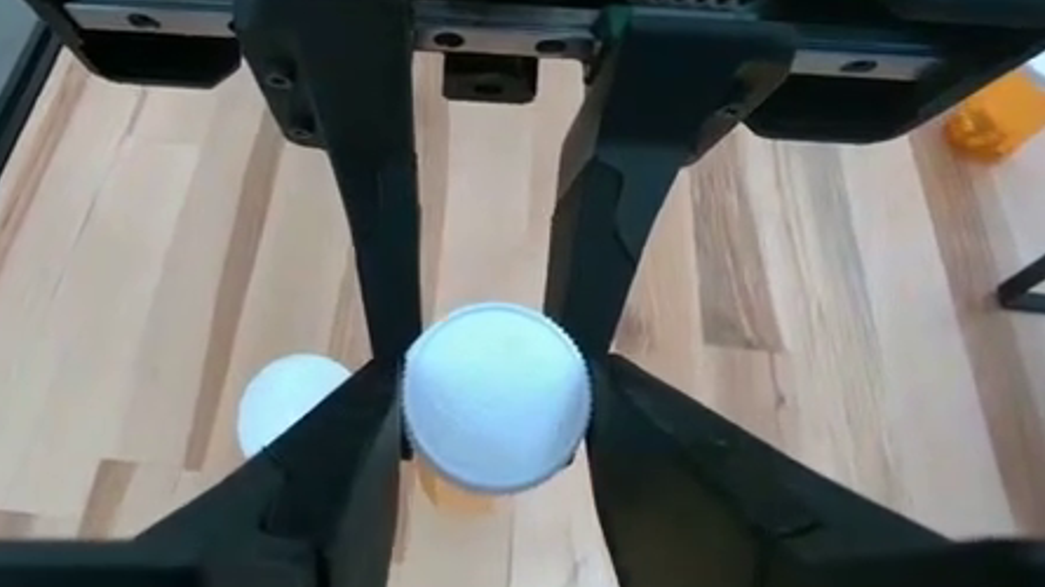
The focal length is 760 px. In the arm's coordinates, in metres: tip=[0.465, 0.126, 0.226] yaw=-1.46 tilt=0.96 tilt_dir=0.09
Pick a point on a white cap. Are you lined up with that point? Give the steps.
White cap: at (496, 397)
Going straight down, the gripper lands at: (494, 387)
Gap right in the image ≈ 0.000 m
Gap up in the image ≈ -0.004 m
Image right, in the arm's axes = (cos(yaw), sin(yaw)) = (cos(-1.46), sin(-1.46)) = (0.111, -0.994)
Image up, in the arm's axes = (-sin(yaw), cos(yaw)) = (0.994, 0.111)
Move = gap right · image right + gap up · image up = 0.000 · (0.111, -0.994) + (-0.004) · (0.994, 0.111) = (-0.004, 0.000) m
Goal = tip + move = (0.465, 0.126) + (-0.004, 0.000) = (0.461, 0.126) m
Distance to move = √((-0.004)² + 0.000²) = 0.004 m
Lined up (within 0.02 m)? 0.004 < 0.02, so yes
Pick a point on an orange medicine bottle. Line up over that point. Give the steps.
Orange medicine bottle: at (1013, 106)
Going straight down, the gripper lands at: (494, 387)
Gap right in the image ≈ 0.311 m
Gap up in the image ≈ 0.248 m
Image right, in the arm's axes = (cos(yaw), sin(yaw)) = (cos(-1.46), sin(-1.46)) = (0.111, -0.994)
Image up, in the arm's axes = (-sin(yaw), cos(yaw)) = (0.994, 0.111)
Move = gap right · image right + gap up · image up = 0.311 · (0.111, -0.994) + 0.248 · (0.994, 0.111) = (0.281, -0.282) m
Goal = tip + move = (0.465, 0.126) + (0.281, -0.282) = (0.746, -0.156) m
Distance to move = √(0.281² + (-0.282)²) = 0.398 m
Already lined up (within 0.02 m)? 0.398 ≥ 0.02, so no
